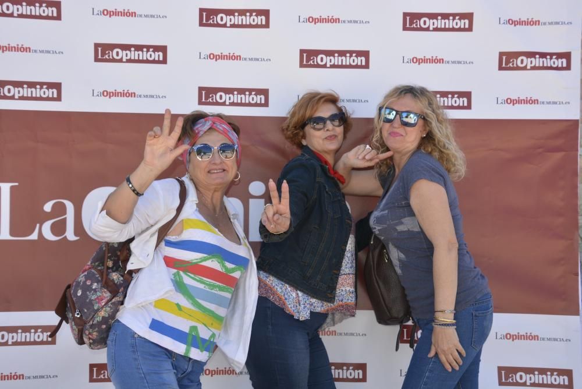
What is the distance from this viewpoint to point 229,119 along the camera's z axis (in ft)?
8.91

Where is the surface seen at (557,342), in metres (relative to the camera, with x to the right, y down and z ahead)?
(1.79, 0.99, 3.44)

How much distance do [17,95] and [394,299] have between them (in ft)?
8.83

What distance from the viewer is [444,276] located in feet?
7.44

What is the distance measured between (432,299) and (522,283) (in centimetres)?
139

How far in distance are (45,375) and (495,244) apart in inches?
122

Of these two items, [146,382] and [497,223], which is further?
[497,223]

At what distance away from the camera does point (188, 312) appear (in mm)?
2275

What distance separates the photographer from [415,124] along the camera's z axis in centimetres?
259

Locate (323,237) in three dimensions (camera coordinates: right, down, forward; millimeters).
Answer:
(165, 218, 2615)

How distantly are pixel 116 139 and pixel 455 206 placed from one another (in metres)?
2.22

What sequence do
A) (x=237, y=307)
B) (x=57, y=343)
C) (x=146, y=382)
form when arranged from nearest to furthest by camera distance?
(x=146, y=382)
(x=237, y=307)
(x=57, y=343)

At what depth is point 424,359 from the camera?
2348mm

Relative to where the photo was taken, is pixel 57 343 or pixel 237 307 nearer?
pixel 237 307

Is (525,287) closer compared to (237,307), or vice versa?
(237,307)

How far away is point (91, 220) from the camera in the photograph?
6.83 feet

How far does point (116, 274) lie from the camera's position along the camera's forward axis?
230 cm

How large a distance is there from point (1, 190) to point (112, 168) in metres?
0.71

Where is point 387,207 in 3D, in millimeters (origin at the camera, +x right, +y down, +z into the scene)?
(474, 64, 2506)

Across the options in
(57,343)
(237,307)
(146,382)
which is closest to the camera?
(146,382)

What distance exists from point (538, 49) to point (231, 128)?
7.35 ft

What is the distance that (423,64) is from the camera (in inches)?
138

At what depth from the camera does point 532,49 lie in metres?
3.48
